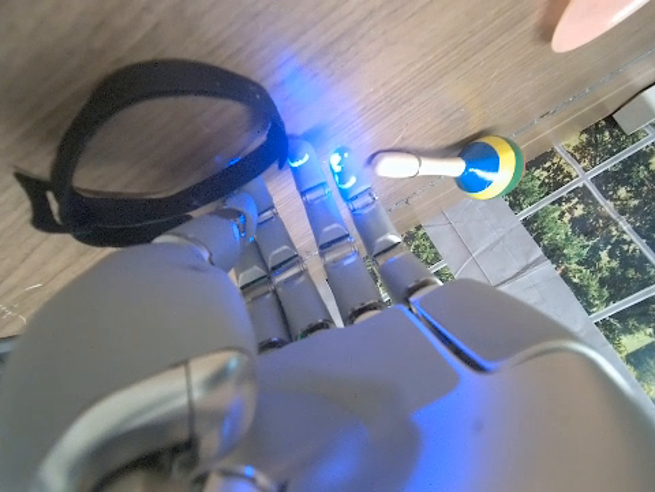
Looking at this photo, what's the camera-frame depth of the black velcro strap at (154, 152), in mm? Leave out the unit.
118

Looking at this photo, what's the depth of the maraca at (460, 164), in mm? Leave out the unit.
273

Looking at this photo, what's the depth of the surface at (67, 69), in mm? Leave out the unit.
79

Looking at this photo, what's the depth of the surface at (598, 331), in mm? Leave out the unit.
549

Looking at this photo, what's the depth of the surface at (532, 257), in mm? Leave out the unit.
589

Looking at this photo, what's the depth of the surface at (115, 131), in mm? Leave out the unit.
102

